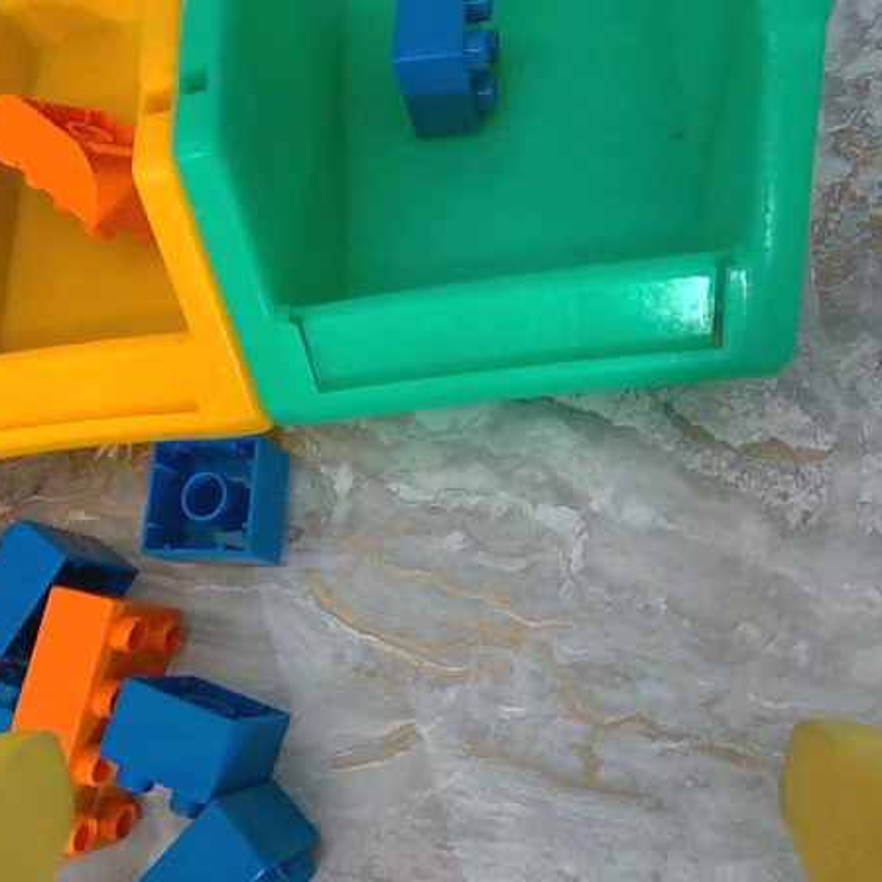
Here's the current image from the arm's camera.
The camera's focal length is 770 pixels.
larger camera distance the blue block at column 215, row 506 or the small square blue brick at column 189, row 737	The blue block.
